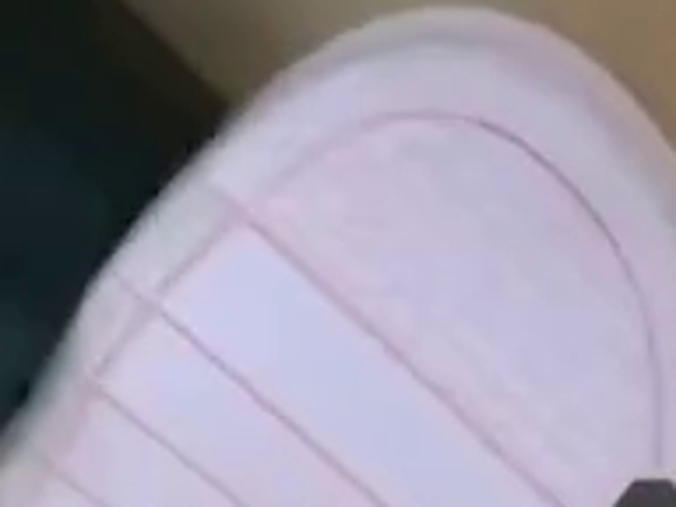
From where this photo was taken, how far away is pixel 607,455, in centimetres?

I'd say 16.2 centimetres.

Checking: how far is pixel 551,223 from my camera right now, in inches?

I'd estimate 6.1 inches.

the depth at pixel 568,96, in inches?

5.8 inches from the camera.

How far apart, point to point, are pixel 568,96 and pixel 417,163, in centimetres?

I get 2.4 centimetres.

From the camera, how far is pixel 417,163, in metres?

The depth is 0.159 metres.

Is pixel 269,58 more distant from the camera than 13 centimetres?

Yes.

